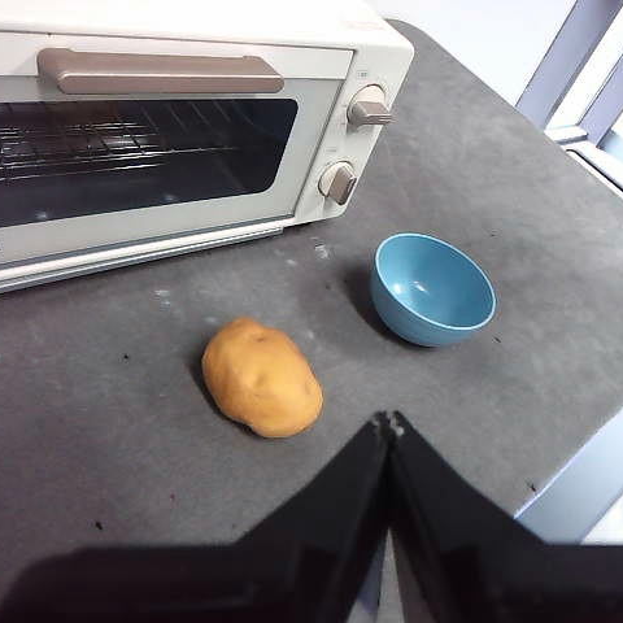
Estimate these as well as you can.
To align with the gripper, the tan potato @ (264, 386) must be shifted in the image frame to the right.
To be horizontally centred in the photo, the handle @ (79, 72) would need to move right.
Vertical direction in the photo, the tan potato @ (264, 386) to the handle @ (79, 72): up.
